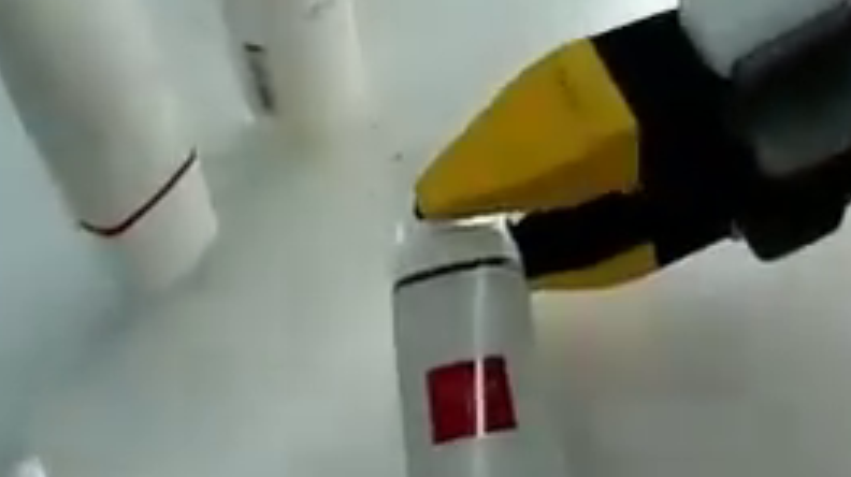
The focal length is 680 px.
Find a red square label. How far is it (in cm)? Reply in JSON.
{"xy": [469, 391], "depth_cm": 11.3}
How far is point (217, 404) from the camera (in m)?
0.166
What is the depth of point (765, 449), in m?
0.157
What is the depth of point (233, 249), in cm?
20.5
